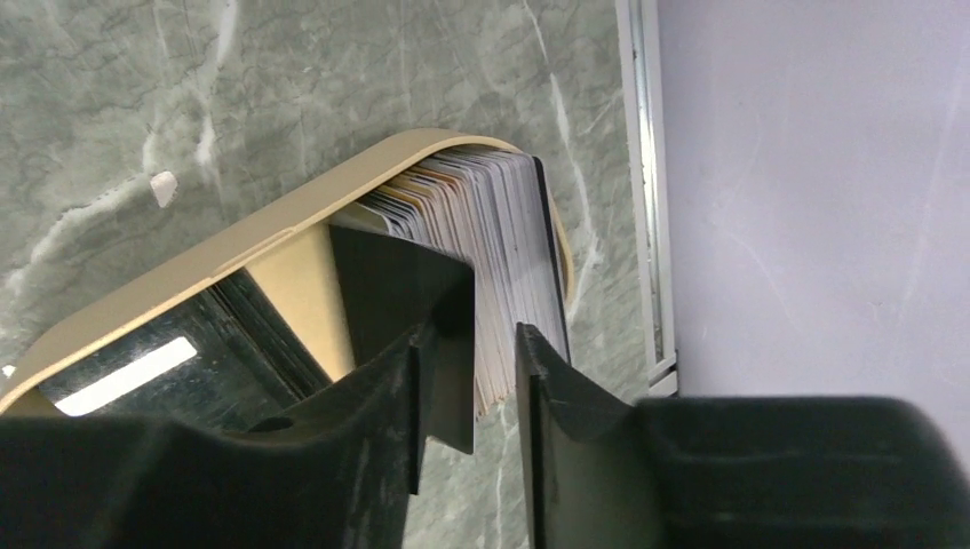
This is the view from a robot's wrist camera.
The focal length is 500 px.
Q: How far would my fingertips travel in a straight line to get to the beige tray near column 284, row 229?
A: about 6.6 cm
